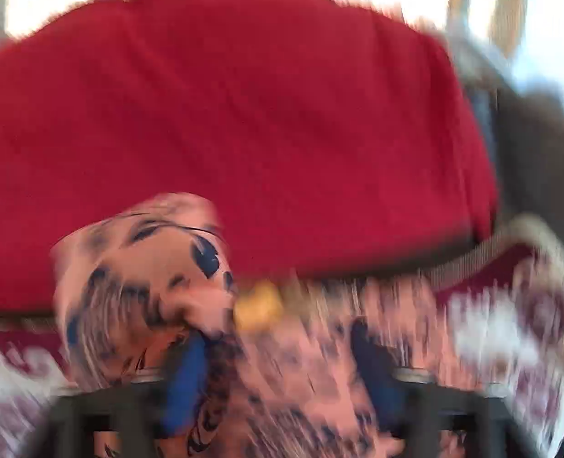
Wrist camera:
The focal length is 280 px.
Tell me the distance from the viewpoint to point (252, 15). About 33.0 cm.
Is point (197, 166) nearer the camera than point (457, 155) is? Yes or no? Yes.
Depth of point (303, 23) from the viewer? About 34.4 cm.
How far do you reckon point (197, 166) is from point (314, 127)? About 16.3 cm.
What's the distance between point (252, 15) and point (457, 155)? About 41.0 cm.
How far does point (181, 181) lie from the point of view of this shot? About 32.9 cm.
